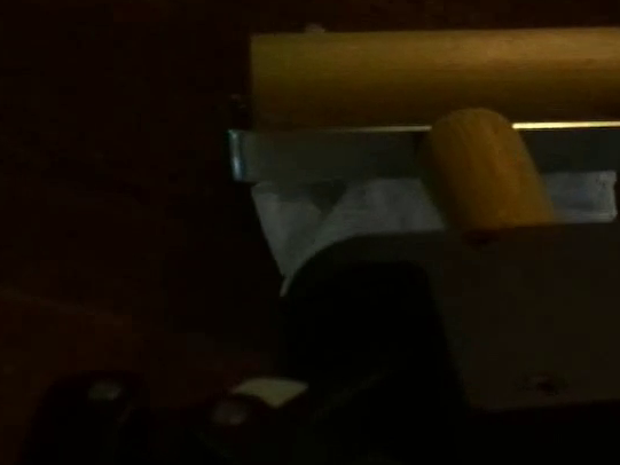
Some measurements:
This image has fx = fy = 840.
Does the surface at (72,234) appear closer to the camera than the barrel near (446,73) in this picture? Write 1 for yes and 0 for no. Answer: 0
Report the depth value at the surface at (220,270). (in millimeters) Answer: Close to 278 millimeters.
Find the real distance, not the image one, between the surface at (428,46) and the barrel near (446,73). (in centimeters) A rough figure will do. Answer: Straight line: 1 centimeter.
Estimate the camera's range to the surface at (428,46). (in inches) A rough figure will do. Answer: I'd say 8 inches.
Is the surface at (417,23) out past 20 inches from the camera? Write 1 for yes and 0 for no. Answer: 0
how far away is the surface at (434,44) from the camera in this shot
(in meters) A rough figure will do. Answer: Roughly 0.21 meters.
